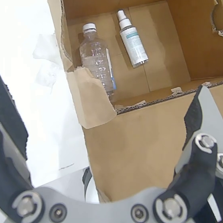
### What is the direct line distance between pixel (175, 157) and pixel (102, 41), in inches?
About 10.7 inches, straight-line.

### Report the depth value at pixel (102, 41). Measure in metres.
Close to 0.409 metres.

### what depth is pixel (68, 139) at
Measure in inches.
I'd estimate 18.0 inches.

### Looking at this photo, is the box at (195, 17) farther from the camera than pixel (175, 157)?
yes

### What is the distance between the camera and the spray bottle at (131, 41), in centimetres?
Maybe 42.6 centimetres.

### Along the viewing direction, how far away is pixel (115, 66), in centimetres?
45.5 centimetres from the camera.

